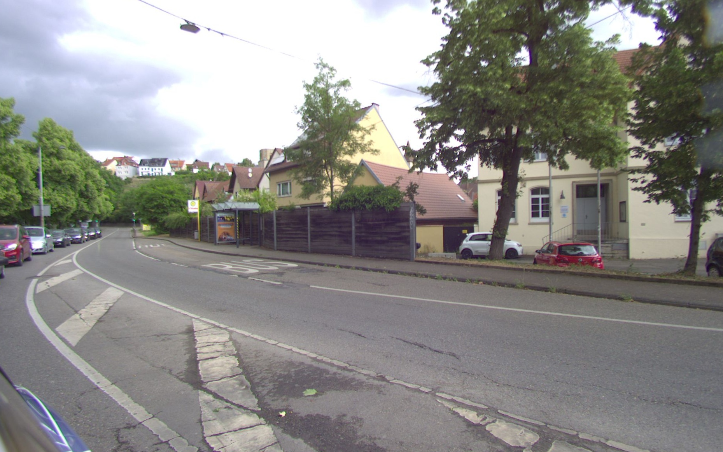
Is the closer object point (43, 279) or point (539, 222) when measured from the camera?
point (43, 279)

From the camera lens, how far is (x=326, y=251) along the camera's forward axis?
56.2 feet

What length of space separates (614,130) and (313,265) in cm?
1114

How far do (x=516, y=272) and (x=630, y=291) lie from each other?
311cm

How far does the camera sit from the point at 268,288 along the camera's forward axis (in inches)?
381

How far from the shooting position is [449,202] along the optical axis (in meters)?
34.4

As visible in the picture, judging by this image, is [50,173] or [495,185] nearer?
[495,185]

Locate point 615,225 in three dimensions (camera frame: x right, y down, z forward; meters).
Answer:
(14.61, -0.05, 22.43)

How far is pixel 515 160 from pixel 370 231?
23.4 ft

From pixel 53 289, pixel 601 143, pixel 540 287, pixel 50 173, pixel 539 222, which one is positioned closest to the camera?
pixel 540 287

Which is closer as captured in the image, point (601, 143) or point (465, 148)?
point (601, 143)

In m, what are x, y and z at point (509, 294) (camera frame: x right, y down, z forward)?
(3.12, 1.40, 8.21)

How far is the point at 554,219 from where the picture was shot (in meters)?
23.5

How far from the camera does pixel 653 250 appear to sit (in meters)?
19.6

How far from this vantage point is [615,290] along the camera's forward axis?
25.3ft

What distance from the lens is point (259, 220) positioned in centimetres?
2361

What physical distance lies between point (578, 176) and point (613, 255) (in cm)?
507

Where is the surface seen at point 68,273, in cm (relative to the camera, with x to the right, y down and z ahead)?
(-954, 151, 1258)

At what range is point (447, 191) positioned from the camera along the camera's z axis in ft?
120

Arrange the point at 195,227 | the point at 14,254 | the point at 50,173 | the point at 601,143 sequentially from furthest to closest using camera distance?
the point at 50,173
the point at 195,227
the point at 14,254
the point at 601,143

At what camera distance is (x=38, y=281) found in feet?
35.4

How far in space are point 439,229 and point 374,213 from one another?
12.4 metres

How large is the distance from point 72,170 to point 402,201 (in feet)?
170
